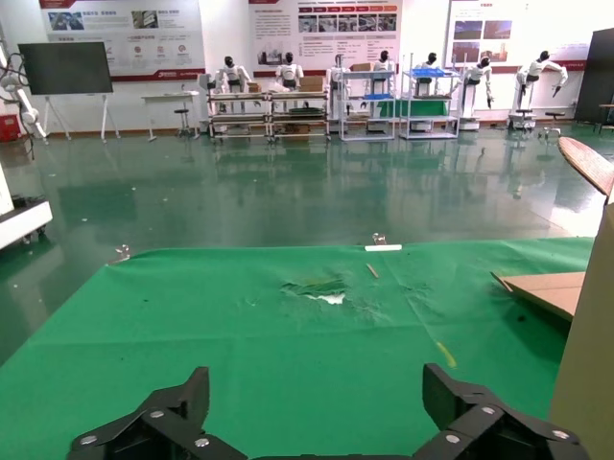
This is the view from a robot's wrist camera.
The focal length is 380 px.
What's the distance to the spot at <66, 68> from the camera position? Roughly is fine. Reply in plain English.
I'd say 5.2 meters.
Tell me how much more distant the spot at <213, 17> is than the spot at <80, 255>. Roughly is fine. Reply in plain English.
It's 3.0 meters deeper.
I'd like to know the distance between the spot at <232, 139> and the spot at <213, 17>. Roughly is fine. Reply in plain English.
I get 1.7 meters.
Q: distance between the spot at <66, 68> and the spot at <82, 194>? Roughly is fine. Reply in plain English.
It comes to 3.1 meters.
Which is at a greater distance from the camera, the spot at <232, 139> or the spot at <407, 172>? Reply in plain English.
The farther one is the spot at <232, 139>.
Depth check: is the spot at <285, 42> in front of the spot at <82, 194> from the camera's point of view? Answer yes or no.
no
